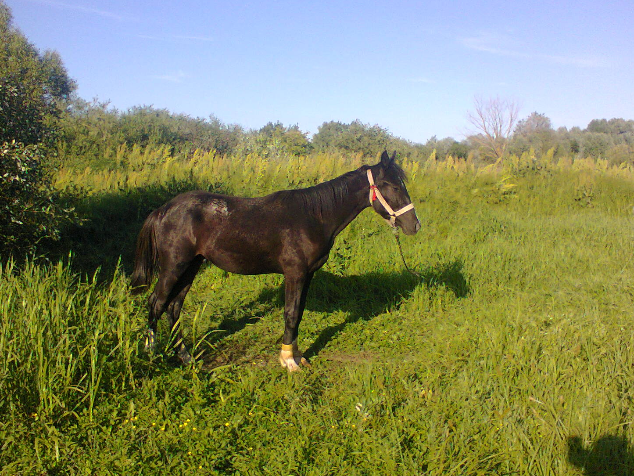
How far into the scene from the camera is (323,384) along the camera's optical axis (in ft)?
14.2

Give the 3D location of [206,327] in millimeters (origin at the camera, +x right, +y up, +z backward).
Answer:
(-1388, -1120, -5760)

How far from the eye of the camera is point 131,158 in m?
12.2

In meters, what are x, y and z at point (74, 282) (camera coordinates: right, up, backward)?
(-3.58, -0.65, -6.75)

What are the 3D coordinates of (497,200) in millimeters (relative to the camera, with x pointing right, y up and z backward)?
(4394, 914, -11380)

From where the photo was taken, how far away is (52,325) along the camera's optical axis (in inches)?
146

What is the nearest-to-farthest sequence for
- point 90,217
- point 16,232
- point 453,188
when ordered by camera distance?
point 16,232 < point 90,217 < point 453,188

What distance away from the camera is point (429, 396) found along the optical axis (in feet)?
12.3

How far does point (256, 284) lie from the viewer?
23.6 ft

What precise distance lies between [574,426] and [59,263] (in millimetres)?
4670

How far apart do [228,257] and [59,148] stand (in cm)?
1015

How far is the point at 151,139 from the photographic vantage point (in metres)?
15.5

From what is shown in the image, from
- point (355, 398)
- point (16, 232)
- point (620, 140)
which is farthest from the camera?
point (620, 140)

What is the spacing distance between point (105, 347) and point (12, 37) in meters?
18.0

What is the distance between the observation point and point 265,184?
34.6 feet

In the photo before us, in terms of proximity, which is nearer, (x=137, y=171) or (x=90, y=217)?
(x=90, y=217)

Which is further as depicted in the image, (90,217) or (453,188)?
(453,188)

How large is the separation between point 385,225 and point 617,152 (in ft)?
81.5

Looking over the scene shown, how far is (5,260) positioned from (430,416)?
204 inches

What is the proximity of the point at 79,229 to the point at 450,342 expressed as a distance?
23.4 feet

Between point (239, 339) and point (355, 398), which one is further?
point (239, 339)

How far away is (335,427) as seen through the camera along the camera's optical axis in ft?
11.3

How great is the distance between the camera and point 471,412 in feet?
11.6
